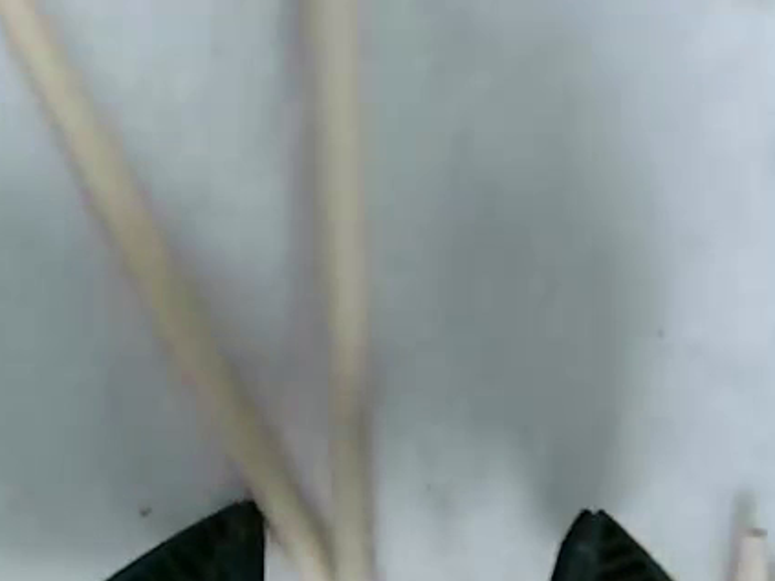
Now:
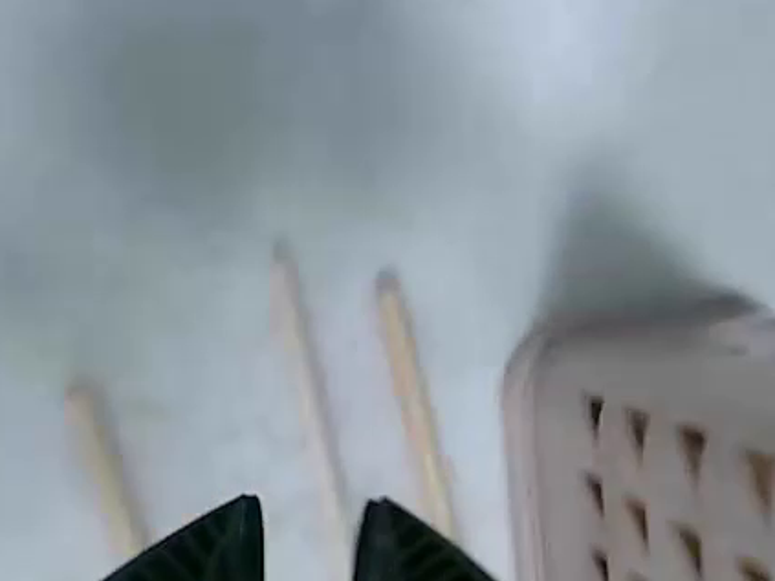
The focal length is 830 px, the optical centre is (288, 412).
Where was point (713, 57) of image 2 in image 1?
out of view
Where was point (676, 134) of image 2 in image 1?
out of view
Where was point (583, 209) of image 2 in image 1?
out of view
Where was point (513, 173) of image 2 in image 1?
out of view
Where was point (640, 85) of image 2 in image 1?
out of view
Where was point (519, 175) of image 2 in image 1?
out of view
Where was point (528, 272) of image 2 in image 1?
out of view
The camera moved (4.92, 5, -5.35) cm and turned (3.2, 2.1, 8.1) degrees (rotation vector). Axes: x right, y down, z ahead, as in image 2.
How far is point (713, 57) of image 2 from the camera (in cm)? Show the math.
Same point in image 1: out of view, so can't triangulate
Depth ~ 20.7 cm
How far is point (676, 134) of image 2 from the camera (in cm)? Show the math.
Same point in image 1: out of view, so can't triangulate
Depth ~ 20.9 cm
